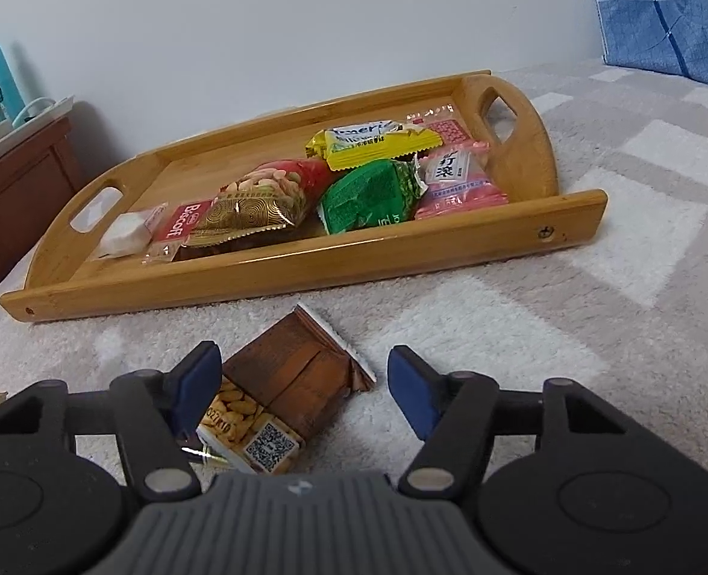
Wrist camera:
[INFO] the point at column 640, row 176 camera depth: 23 cm.
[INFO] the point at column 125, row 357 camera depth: 22 cm.
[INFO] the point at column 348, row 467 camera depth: 15 cm.
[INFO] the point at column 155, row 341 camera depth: 22 cm.
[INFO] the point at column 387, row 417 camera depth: 16 cm.
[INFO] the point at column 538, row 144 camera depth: 21 cm.
